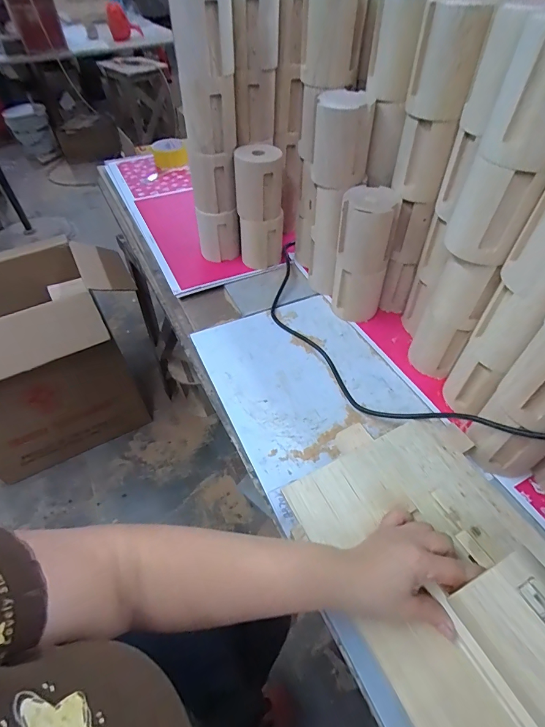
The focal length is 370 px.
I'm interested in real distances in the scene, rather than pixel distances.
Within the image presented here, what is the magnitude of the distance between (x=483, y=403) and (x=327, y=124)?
16.44 inches

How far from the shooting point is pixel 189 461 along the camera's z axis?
1210 mm

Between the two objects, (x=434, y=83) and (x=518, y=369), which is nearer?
(x=518, y=369)

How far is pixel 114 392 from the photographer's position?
3.726ft

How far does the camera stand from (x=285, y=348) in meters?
0.598

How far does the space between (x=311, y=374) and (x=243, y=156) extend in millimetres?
383

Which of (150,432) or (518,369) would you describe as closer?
(518,369)

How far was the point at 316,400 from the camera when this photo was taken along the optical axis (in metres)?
0.531

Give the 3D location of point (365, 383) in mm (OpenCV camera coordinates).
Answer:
(138, 30, 554)

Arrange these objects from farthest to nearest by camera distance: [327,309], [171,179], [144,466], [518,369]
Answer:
[144,466] > [171,179] > [327,309] > [518,369]

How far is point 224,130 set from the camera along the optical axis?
2.005 ft

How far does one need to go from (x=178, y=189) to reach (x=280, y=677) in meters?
1.233

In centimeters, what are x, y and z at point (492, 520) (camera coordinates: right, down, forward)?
(22.9, 16.3, 38.8)

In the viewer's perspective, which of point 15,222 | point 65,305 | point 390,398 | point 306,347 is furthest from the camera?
point 15,222

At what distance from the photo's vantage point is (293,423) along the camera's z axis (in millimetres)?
505

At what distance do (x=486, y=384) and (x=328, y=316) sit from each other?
0.281 m

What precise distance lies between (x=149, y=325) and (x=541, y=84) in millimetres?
981

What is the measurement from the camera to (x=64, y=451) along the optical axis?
1190 millimetres

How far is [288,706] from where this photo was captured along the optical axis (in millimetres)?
815

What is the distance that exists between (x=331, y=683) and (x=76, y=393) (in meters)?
0.941

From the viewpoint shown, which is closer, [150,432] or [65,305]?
[65,305]

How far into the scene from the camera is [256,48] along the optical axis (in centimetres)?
58.2

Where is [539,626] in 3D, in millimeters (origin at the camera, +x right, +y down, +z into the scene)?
(186, 184, 261)
